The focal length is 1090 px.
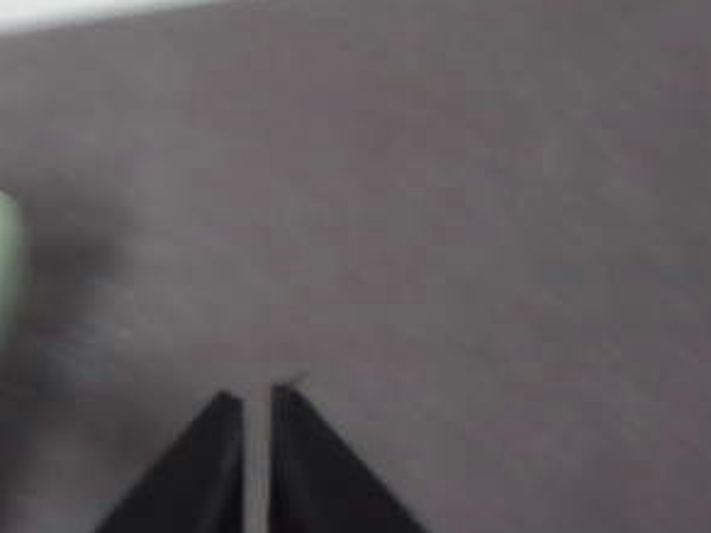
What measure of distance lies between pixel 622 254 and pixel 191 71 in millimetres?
289

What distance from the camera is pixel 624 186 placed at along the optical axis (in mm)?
458

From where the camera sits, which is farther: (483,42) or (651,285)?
(483,42)

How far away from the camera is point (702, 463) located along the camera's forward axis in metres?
0.34

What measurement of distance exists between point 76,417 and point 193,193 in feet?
0.48

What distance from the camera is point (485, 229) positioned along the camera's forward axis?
44.4 centimetres

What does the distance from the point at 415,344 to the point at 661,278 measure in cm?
9.1

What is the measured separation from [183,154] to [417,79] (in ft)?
0.42

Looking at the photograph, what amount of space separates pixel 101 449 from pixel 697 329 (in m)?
0.20

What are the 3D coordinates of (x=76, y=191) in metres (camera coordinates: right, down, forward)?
(-0.133, -0.036, 0.516)

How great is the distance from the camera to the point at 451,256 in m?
0.43

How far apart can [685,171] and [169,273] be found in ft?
0.70

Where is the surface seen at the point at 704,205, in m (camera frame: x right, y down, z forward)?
(0.134, -0.024, 0.439)

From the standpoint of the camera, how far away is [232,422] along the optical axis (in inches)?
4.43

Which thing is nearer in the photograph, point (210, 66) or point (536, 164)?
point (536, 164)

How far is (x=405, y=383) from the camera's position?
14.85 inches

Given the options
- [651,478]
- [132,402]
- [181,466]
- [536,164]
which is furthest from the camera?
[536,164]

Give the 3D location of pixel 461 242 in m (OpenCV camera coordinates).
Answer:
(0.042, -0.010, 0.440)

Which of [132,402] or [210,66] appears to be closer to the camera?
[132,402]

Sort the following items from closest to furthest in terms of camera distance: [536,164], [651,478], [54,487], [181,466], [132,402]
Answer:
1. [181,466]
2. [651,478]
3. [54,487]
4. [132,402]
5. [536,164]

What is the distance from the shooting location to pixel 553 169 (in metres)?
0.48

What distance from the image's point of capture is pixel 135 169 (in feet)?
1.73

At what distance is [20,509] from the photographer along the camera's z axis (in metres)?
0.35
